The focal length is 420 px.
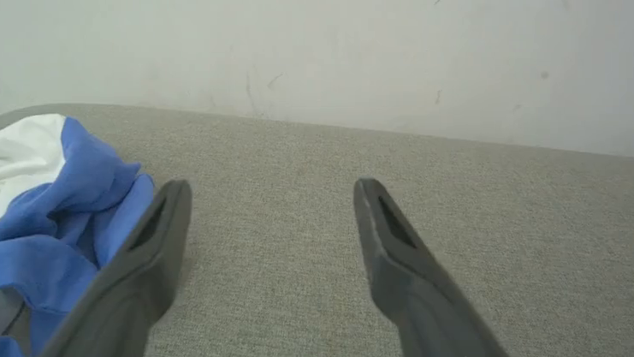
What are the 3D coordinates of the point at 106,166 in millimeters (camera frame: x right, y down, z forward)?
(-137, -7, 266)

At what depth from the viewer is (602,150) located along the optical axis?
0.603m

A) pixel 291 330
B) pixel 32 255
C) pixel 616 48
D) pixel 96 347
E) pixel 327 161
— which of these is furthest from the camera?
pixel 616 48

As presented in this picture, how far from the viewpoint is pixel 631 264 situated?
1.003 feet

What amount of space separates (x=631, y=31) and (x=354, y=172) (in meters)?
0.410

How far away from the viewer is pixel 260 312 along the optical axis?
9.72 inches

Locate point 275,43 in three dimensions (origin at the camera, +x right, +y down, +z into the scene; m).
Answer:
(-0.055, -0.181, 0.549)

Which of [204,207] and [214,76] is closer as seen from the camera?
[204,207]

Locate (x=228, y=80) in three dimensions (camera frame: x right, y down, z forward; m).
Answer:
(-0.128, -0.140, 0.588)

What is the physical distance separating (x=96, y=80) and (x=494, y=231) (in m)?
0.575

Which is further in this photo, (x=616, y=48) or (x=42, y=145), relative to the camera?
(x=616, y=48)

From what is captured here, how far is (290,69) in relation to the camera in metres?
0.571

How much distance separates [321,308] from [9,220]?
17.4 cm

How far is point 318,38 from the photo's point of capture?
21.32 inches

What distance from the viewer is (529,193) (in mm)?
371

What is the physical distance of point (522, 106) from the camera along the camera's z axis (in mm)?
576

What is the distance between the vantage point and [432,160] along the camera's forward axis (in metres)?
0.405

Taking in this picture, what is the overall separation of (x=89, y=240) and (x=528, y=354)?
261 millimetres

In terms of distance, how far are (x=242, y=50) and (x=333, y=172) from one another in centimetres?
27.9

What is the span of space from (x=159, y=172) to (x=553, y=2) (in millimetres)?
483

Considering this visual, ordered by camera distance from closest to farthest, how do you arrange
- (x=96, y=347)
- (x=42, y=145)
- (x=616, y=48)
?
(x=96, y=347), (x=42, y=145), (x=616, y=48)

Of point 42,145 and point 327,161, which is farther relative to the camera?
point 327,161

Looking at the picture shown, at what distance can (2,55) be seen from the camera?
59.3 centimetres
